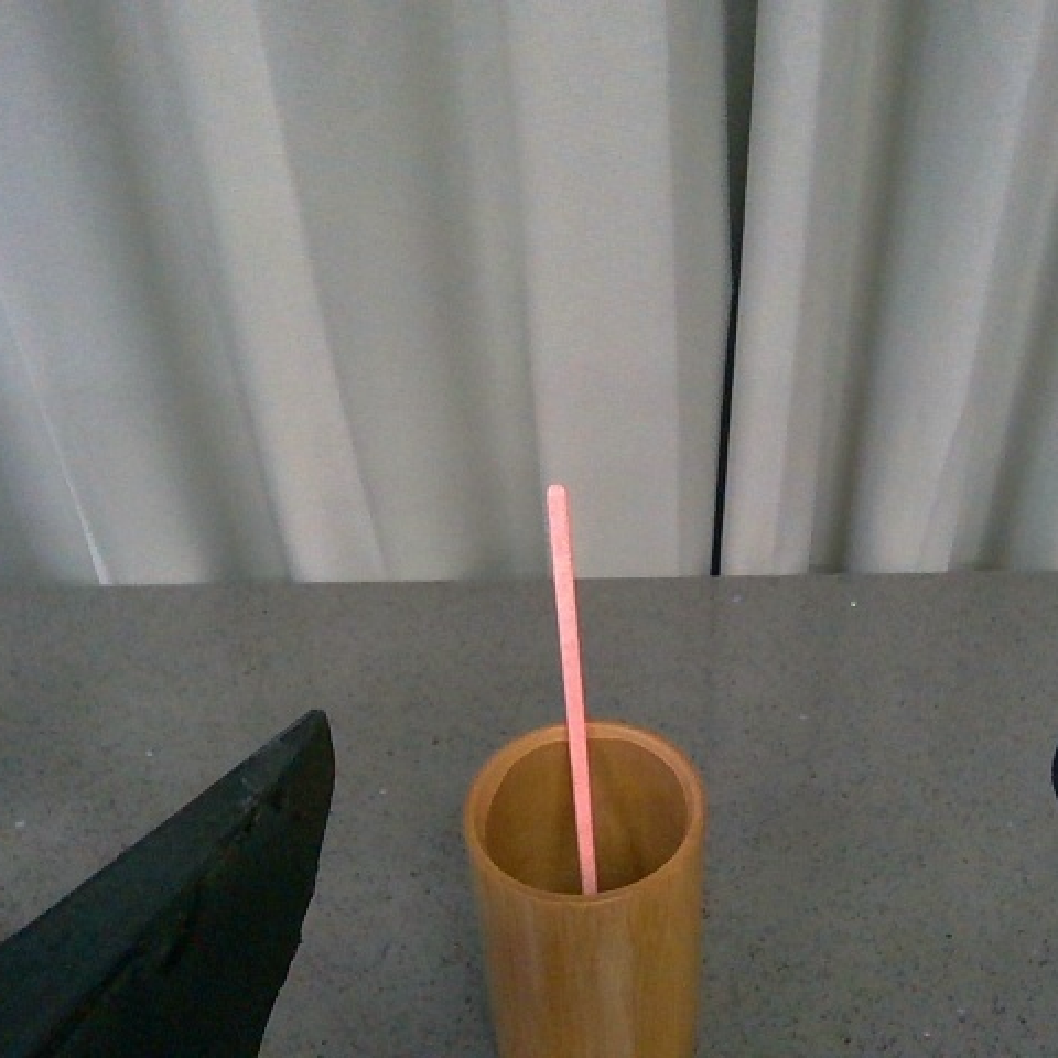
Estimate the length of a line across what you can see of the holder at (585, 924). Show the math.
True size ≈ 7.1 cm
Edges: (477, 889), (702, 889)
Apparent size = 702 − 477 = 225 px
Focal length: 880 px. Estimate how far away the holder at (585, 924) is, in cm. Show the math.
Depth = focal length × true size / apparent size = 880 × 7.1 / 225 = 27.8 cm
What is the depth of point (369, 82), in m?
0.49
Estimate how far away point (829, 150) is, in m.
0.50
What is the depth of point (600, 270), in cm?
53.6
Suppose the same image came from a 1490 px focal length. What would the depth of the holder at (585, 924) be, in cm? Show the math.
Depth = focal length × true size / apparent size = 1490 × 7.1 / 225 = 47.0 cm
